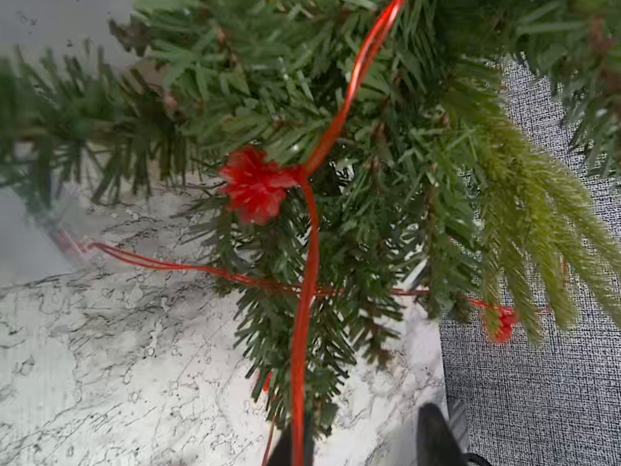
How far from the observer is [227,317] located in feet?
1.125

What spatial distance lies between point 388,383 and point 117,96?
50.1 centimetres

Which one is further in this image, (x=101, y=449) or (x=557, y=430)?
(x=557, y=430)

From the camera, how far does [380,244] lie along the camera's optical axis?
129 millimetres

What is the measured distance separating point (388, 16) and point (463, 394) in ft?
2.430

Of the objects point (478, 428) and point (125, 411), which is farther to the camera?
point (478, 428)

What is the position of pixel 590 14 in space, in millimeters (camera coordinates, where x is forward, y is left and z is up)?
(82, -65, 47)

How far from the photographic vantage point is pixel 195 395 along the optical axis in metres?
0.317

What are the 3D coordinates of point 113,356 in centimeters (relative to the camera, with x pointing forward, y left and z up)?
(27.6, 12.2, -7.1)

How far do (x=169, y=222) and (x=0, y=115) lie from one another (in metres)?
0.234

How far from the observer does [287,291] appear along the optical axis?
156 mm

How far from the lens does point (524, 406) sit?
2.153 ft

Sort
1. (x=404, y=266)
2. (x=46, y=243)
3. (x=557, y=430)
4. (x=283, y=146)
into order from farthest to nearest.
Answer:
(x=557, y=430) → (x=46, y=243) → (x=404, y=266) → (x=283, y=146)

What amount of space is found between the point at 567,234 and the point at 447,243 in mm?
83

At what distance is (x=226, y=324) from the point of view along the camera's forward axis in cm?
34.3

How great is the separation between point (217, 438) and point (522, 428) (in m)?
0.563

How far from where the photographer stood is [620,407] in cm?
57.2

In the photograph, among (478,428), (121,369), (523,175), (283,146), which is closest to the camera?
(283,146)

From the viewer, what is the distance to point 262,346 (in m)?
0.162

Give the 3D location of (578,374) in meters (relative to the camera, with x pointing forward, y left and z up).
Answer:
(0.604, -0.425, -0.208)

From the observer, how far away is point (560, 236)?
0.172 meters

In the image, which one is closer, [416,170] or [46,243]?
[416,170]
